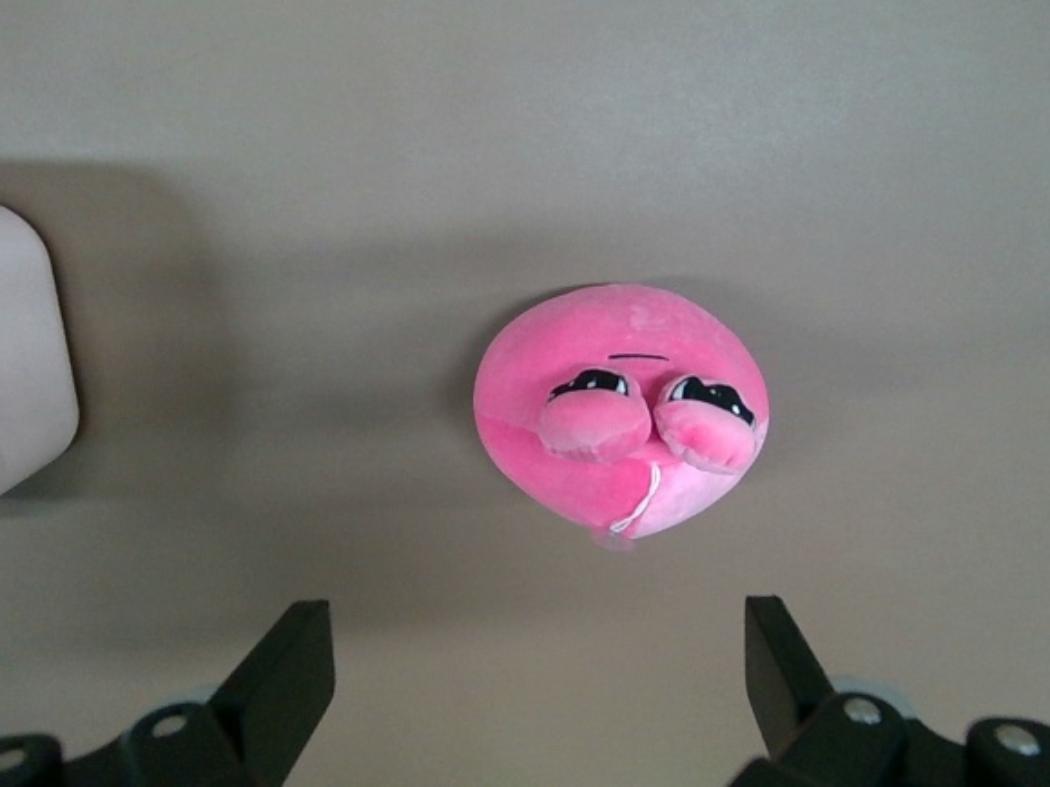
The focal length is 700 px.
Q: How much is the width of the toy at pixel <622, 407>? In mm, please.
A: approx. 159mm
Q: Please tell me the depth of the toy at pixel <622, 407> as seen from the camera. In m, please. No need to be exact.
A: approx. 0.33m
